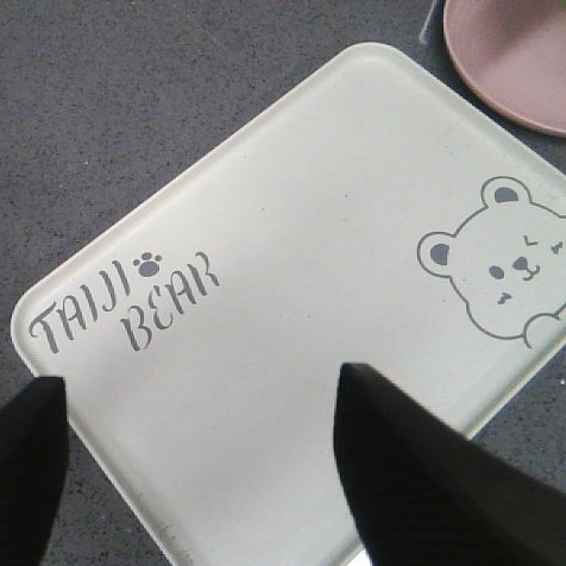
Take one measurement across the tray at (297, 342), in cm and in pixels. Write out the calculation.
Physical size ≈ 37.7 cm
Endpoints: (114, 482), (540, 159)
Apparent size = √((540 − 114)² + (482 − 159)²) = 535 px
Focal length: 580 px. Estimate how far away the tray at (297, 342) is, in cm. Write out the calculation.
Depth = focal length × physical size ÷ apparent size = 580 × 37.7 ÷ 535 = 40.9 cm
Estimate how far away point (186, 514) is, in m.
0.364
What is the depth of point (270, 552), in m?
0.354
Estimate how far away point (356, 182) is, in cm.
44.6
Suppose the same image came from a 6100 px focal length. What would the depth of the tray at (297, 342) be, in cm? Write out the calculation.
Depth = focal length × physical size ÷ apparent size = 6100 × 37.7 ÷ 535 = 429.9 cm
